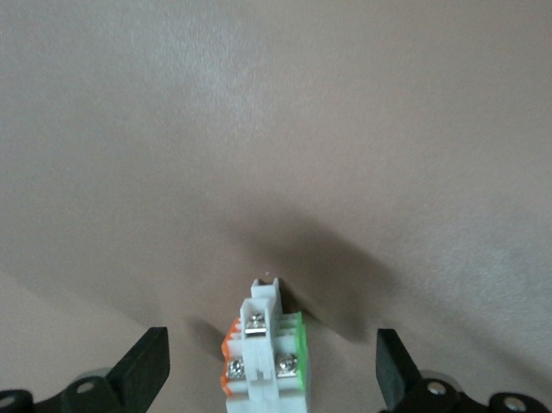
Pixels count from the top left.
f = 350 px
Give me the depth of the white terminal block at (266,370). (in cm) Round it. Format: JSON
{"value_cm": 13}

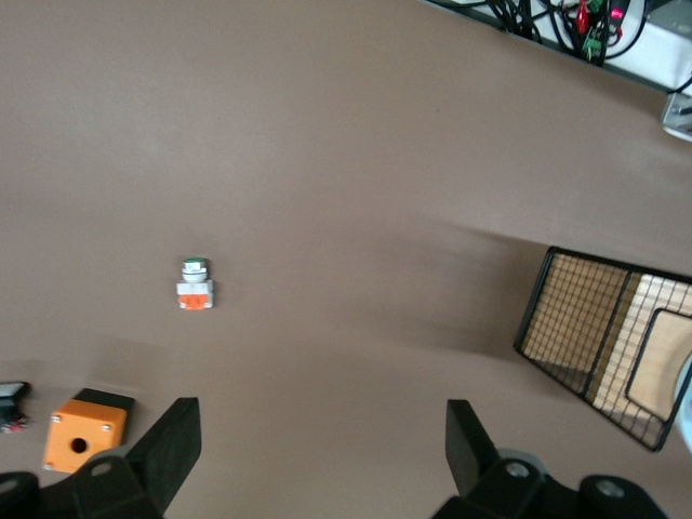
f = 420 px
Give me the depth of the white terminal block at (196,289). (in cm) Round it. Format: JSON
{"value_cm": 52}

